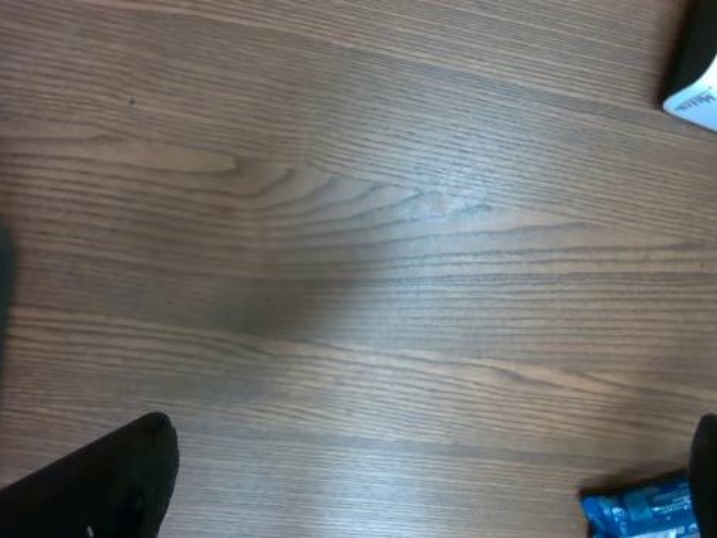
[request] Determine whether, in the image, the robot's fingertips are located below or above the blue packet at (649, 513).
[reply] above
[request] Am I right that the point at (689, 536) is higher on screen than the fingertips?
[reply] no
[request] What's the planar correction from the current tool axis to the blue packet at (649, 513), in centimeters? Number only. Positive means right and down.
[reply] [18.7, 28.9]
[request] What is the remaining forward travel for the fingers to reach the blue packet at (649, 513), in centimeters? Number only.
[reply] 20.4
